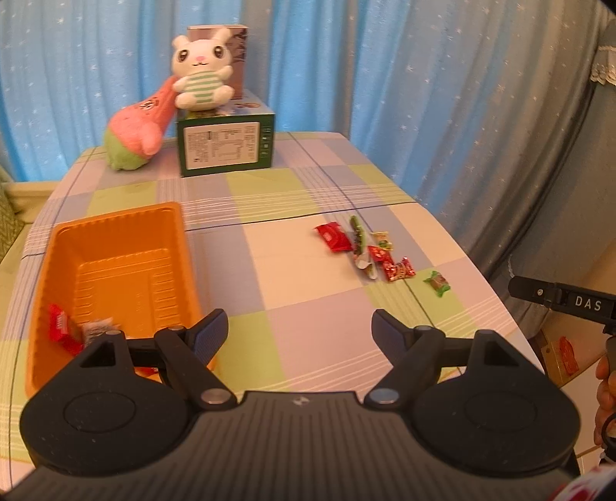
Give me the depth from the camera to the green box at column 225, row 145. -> 55.1 cm.
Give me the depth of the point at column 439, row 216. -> 121.1 cm.
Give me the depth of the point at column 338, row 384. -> 29.6 cm.
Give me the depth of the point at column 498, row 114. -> 83.9 cm.
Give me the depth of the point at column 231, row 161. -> 58.2 cm.
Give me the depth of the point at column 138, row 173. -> 55.7 cm.
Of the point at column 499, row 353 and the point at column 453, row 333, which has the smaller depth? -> The point at column 499, row 353.
